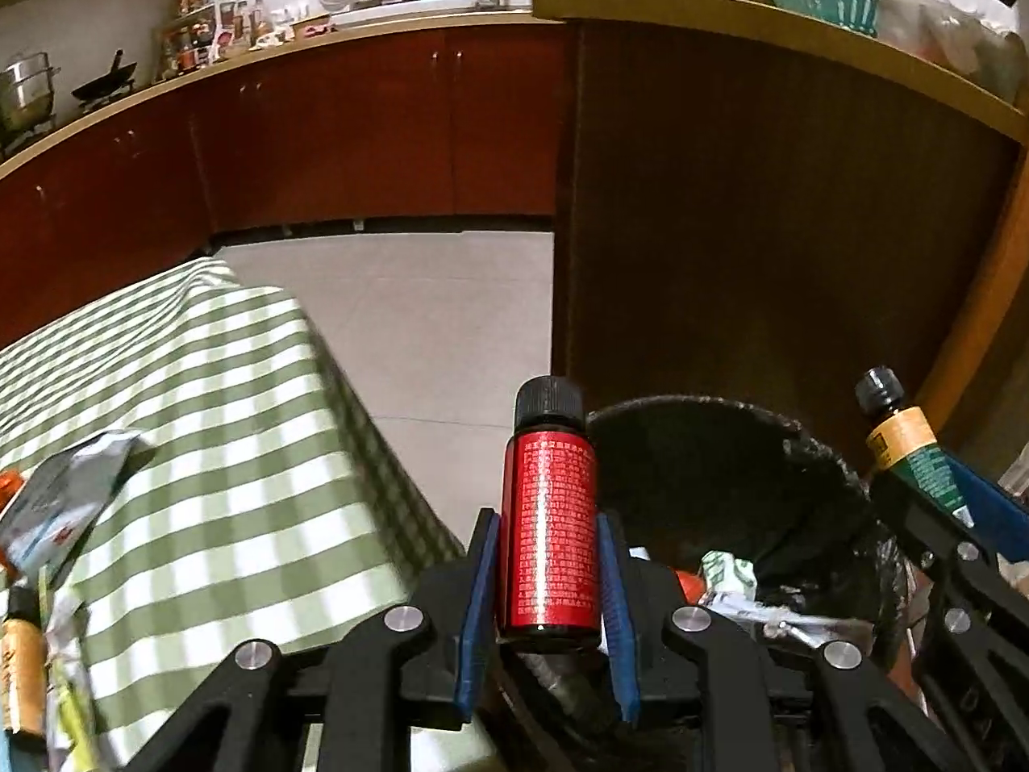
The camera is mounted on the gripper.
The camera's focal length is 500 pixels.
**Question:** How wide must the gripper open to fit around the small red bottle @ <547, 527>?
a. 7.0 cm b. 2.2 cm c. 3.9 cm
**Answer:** b

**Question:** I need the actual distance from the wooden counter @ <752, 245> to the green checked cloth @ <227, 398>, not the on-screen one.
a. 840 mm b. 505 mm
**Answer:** b

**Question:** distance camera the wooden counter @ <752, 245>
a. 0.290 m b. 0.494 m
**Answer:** b

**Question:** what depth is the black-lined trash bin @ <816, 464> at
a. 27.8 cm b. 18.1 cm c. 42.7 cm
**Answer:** a

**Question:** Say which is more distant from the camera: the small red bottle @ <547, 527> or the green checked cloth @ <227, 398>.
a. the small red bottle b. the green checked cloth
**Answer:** b

